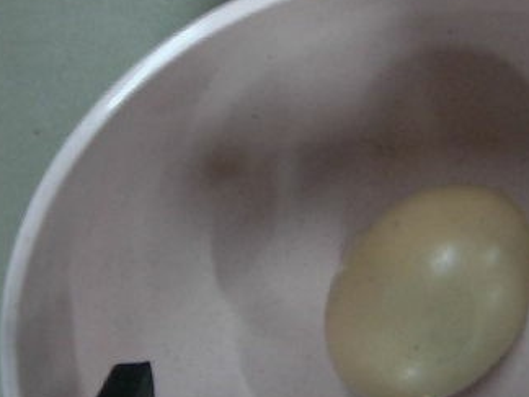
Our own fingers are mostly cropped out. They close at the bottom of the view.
> For a student exercise: find the displacement, in the gripper frame, from the fingertips to the egg. Use m. Positive means right and down and forward.
[+0.012, -0.016, +0.007]
